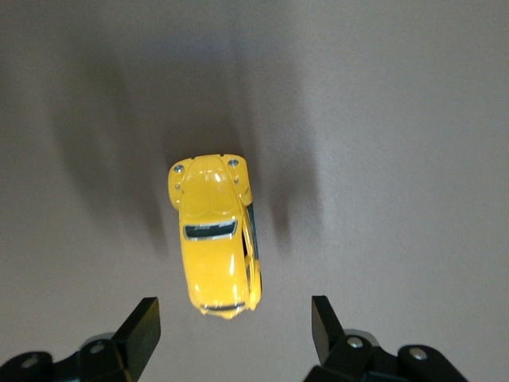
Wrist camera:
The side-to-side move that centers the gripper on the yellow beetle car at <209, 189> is 1.4 centimeters to the left.
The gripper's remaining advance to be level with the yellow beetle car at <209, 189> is 1.0 centimeters.
